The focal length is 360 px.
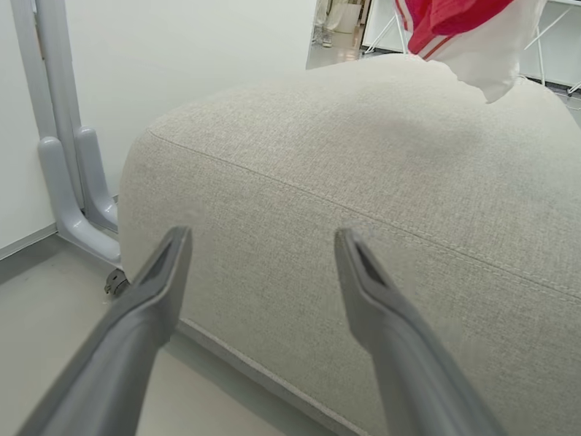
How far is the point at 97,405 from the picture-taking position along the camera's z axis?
0.056 metres

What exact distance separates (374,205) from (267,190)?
0.302 ft

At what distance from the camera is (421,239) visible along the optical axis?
28.1 cm

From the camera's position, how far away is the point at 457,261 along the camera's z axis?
0.272m

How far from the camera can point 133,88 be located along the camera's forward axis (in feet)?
2.101

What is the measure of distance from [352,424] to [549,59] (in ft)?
10.868

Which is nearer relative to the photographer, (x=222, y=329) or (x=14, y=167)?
(x=222, y=329)

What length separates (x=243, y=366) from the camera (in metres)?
0.406

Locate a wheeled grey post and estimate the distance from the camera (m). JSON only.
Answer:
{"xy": [77, 188], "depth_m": 0.586}

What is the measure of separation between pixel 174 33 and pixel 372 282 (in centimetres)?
74.8

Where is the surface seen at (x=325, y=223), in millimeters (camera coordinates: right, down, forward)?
(28, 5, 300)

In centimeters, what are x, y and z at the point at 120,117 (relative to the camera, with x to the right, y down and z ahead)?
(-31.5, -18.6, 63.5)

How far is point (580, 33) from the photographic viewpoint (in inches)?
101.78

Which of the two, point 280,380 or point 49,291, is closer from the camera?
point 280,380

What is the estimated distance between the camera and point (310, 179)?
0.319 meters

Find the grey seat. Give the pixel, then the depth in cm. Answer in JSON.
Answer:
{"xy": [405, 209], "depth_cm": 29.5}

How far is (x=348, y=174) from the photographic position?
1.052 ft
